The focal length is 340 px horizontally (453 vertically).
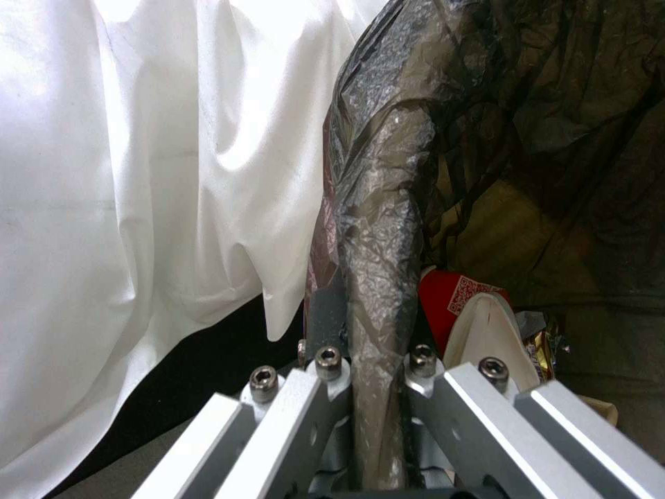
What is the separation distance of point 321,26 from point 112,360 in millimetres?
255

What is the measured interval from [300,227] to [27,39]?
19.3 cm

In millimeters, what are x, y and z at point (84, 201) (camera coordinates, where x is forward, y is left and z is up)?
(235, 172, 27)

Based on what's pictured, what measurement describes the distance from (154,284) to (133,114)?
11.2 centimetres

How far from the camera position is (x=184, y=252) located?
11.43 inches

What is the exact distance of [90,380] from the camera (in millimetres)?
263

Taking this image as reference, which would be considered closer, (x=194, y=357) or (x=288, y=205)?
(x=288, y=205)

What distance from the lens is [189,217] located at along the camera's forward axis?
0.278 meters

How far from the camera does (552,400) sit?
7.8 cm

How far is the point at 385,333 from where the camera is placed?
10.0 centimetres

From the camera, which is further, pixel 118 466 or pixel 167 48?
pixel 118 466

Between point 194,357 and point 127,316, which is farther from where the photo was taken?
point 194,357

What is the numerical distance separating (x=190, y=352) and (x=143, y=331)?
0.265 feet

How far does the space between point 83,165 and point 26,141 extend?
0.030 meters

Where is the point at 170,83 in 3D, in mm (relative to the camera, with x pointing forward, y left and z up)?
(235, 112, 88)

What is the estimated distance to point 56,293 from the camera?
23.0cm

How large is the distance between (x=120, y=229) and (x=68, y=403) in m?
0.108

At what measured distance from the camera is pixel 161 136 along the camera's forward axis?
0.798 ft

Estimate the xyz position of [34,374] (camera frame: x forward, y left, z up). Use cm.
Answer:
(23.0, 20.3, -6.3)

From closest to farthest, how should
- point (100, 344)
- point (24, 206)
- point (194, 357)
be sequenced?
1. point (24, 206)
2. point (100, 344)
3. point (194, 357)

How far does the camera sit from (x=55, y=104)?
21.9 cm

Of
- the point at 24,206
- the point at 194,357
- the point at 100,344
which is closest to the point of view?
the point at 24,206

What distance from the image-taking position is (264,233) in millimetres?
249
